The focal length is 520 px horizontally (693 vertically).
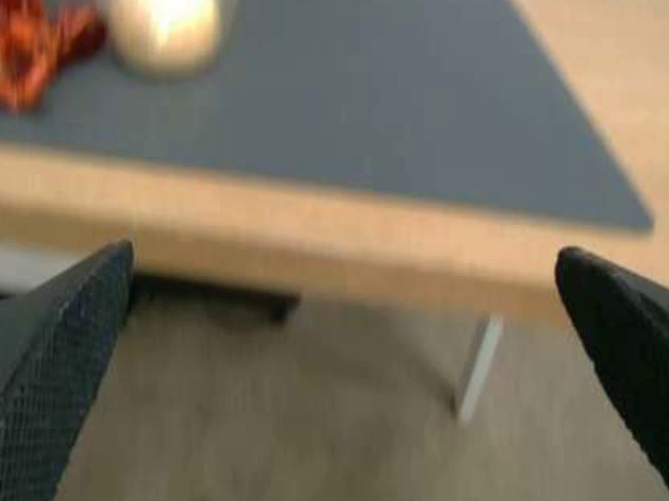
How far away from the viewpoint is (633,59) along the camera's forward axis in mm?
424

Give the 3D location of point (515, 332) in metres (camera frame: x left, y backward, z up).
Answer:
(-0.455, -1.325, -0.156)

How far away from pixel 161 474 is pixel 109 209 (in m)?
0.817

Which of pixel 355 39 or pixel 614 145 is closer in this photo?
pixel 614 145

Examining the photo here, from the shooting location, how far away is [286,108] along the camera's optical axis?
12.50 inches

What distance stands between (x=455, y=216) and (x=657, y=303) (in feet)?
0.525

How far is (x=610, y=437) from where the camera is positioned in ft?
3.732

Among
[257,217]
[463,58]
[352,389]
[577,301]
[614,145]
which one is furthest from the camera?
[352,389]

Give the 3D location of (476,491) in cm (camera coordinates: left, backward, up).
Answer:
(-27.3, -101.5, -35.0)

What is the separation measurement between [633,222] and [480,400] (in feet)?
3.145

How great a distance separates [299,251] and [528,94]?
213 mm

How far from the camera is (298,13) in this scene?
1.435 ft

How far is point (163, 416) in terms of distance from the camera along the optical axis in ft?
3.369

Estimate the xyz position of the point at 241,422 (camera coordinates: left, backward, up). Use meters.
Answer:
(0.189, -1.048, -0.266)

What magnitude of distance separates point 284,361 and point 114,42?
0.900m

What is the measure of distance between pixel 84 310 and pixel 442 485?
1018mm

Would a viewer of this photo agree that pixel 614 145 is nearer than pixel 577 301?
No

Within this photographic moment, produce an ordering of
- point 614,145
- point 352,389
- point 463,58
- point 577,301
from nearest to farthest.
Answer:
point 577,301 → point 614,145 → point 463,58 → point 352,389

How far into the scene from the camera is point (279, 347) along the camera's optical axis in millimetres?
1189

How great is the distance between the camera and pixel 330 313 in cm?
128.6

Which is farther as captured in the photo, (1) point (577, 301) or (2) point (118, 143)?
(2) point (118, 143)

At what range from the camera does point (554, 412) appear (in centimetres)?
117.0

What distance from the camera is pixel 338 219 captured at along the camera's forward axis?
24.5 cm
